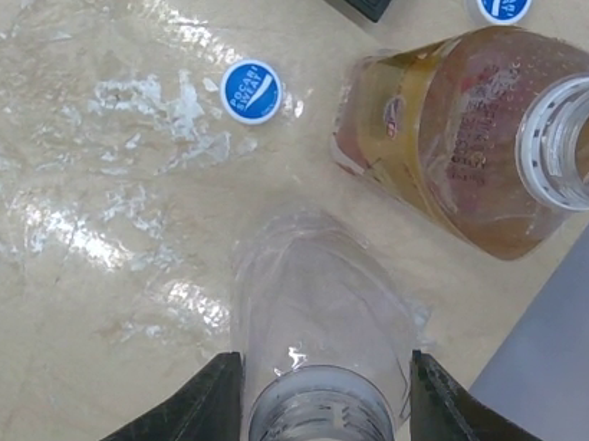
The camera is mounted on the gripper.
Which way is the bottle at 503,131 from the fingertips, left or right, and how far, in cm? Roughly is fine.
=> I'd say 4 cm right.
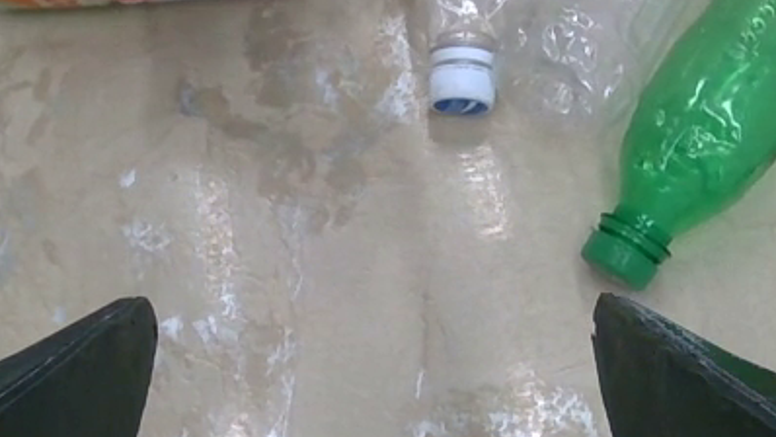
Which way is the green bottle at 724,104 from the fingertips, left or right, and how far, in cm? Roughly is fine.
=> I'd say 13 cm right.
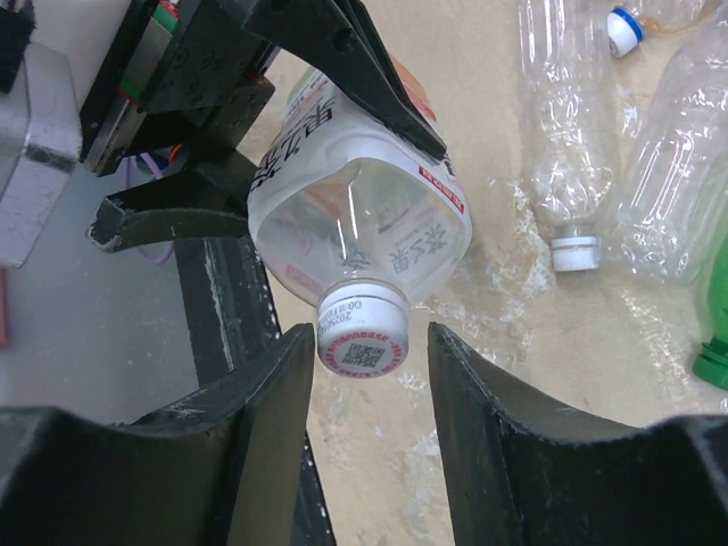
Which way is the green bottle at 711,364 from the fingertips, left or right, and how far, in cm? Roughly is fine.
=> I'd say 20 cm right.
